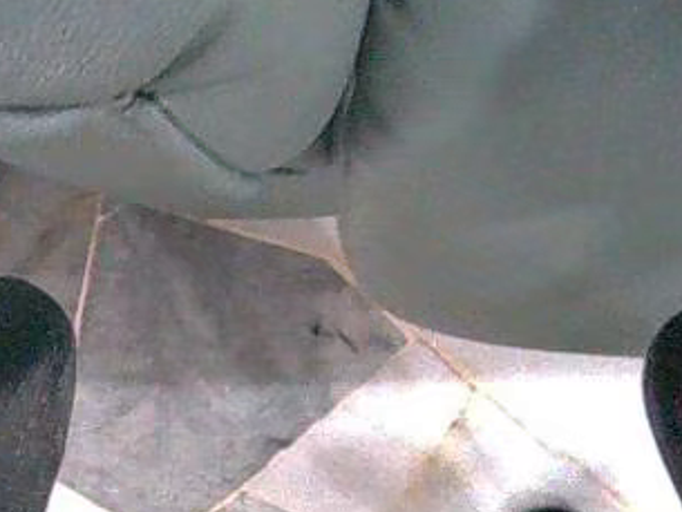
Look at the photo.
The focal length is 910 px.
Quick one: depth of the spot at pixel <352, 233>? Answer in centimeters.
28.4 centimeters
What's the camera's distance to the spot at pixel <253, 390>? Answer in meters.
0.659 meters
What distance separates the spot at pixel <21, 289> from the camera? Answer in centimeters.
9.8 centimeters
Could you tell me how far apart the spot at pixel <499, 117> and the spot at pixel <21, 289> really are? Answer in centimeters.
15.3 centimeters
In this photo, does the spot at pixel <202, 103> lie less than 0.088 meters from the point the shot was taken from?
No
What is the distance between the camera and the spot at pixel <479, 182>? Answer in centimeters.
23.8 centimeters
